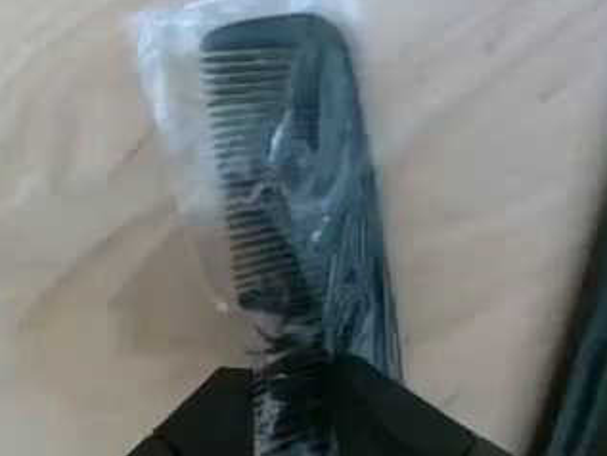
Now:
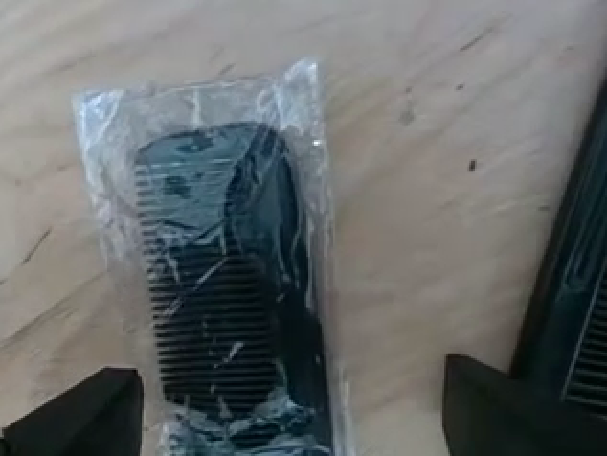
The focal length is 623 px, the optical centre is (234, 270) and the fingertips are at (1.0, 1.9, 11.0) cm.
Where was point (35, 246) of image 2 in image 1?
[126, 157]
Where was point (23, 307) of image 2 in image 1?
[110, 214]
